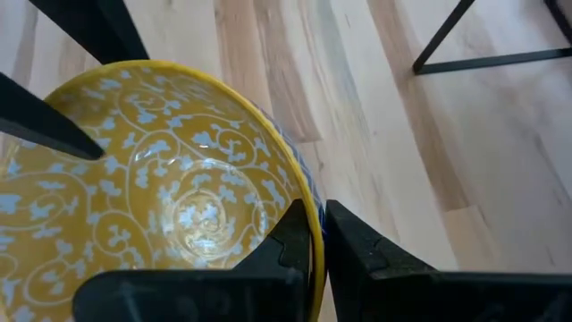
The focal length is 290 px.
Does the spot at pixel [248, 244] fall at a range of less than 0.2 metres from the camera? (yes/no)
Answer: Yes.
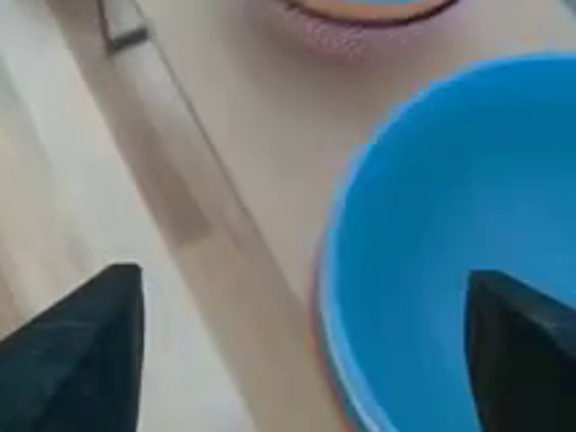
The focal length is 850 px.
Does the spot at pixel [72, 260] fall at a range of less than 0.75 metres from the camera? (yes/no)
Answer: Yes.
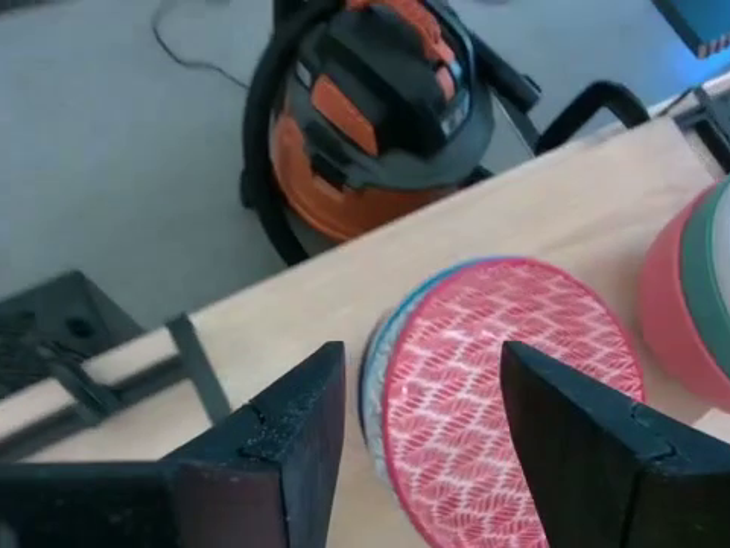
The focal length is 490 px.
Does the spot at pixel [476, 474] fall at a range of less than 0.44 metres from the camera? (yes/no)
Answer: Yes.
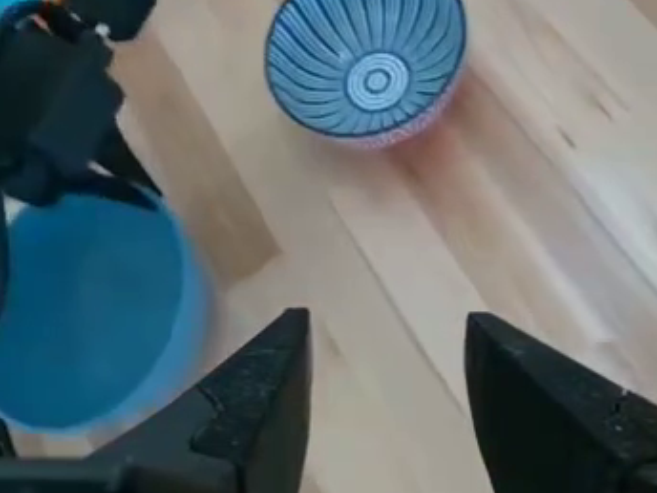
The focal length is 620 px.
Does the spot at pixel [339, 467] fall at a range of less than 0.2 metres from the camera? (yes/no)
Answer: No.
